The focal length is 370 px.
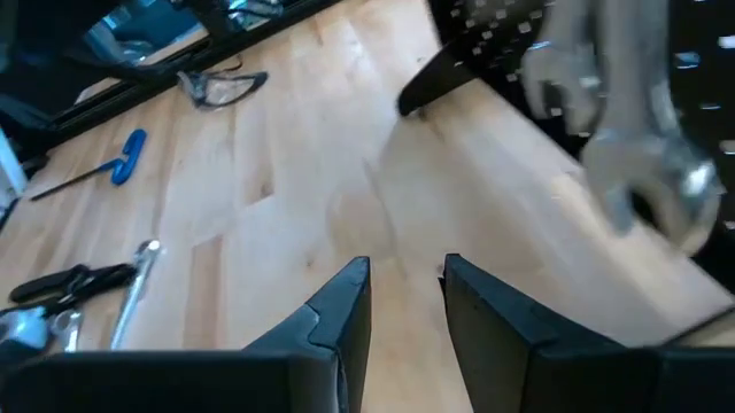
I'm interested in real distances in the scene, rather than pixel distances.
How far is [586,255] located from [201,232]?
0.32 metres

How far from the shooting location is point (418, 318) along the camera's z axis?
22.8 centimetres

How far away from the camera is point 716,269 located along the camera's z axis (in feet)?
0.55

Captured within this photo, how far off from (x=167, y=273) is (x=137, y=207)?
0.419 ft

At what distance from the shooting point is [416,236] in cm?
26.3

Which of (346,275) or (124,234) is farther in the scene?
(124,234)

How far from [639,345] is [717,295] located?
1.83 inches

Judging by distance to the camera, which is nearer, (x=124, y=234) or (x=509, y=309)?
(x=509, y=309)

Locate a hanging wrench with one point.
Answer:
[643, 161]

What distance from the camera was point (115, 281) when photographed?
1.111ft

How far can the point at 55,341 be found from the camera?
32.8 centimetres

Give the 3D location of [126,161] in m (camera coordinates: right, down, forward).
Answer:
(-0.317, -0.060, 0.472)

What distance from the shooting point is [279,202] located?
334 millimetres

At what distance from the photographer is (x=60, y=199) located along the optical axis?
19.25 inches

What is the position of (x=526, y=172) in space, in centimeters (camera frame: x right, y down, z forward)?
(10.7, -2.5, 26.3)

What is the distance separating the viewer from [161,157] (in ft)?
1.51

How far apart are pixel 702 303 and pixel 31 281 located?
1.817 ft

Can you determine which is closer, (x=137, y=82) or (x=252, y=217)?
(x=252, y=217)
